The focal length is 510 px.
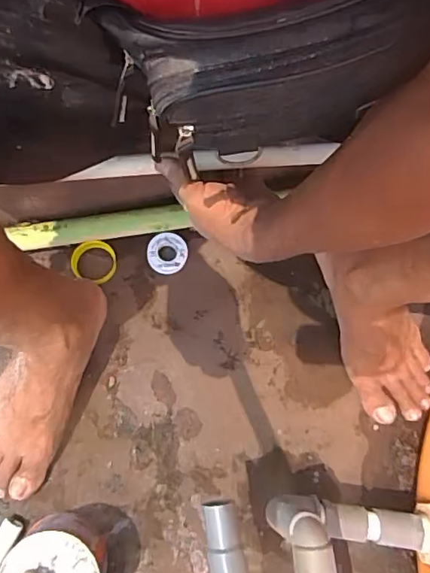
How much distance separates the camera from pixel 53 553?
1.677 ft

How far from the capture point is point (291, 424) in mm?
659

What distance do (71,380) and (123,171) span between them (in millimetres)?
241

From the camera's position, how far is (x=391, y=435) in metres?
0.66

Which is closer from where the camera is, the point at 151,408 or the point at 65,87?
the point at 65,87

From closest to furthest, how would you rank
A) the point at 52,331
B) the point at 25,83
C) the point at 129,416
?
the point at 25,83 < the point at 52,331 < the point at 129,416

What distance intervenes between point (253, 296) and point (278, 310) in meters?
0.04

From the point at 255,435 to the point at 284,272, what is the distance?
0.690 ft

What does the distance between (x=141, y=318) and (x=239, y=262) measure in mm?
148

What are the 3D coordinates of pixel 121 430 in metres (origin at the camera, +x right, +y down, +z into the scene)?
(-0.114, 0.174, 0.629)

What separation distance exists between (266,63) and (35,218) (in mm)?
453

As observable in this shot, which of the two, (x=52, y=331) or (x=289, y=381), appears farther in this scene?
(x=289, y=381)

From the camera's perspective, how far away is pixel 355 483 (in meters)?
0.65

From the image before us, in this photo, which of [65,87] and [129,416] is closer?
[65,87]

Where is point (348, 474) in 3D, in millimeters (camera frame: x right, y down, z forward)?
(158, 224, 653)

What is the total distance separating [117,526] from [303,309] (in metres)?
0.35

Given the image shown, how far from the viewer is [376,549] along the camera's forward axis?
0.64 meters

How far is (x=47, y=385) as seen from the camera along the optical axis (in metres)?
0.56

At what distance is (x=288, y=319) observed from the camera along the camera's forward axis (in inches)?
26.83

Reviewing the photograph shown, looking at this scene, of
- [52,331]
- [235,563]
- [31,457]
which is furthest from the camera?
[31,457]

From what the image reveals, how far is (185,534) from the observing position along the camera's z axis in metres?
0.61

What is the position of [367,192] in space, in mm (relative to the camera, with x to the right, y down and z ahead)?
(87, -55, 304)

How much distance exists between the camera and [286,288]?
69.0 centimetres
